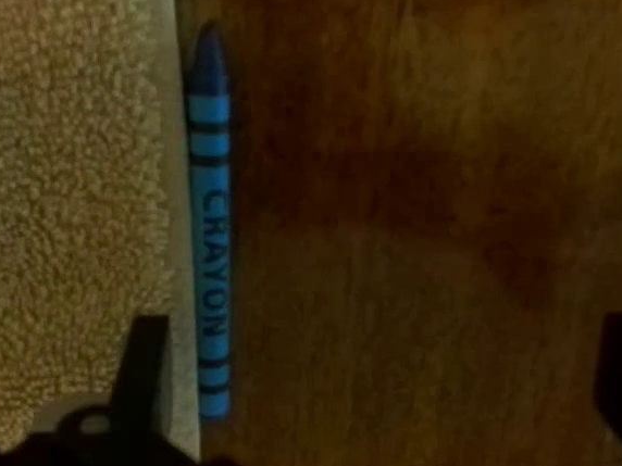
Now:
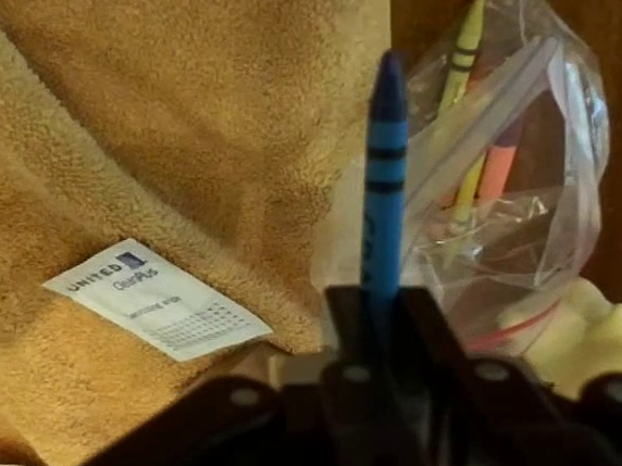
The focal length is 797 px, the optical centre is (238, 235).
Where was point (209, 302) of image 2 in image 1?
out of view
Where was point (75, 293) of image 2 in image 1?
out of view
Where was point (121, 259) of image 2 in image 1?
out of view
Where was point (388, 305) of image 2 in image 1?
on the gripper
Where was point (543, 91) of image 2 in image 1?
out of view
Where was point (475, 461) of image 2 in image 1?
on the gripper
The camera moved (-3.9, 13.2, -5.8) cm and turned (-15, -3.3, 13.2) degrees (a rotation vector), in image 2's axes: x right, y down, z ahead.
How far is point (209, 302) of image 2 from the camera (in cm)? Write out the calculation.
Same point in image 1: out of view, so can't triangulate
Depth: about 32.7 cm
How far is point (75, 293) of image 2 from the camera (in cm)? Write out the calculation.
Same point in image 1: out of view, so can't triangulate
Depth: about 34.2 cm
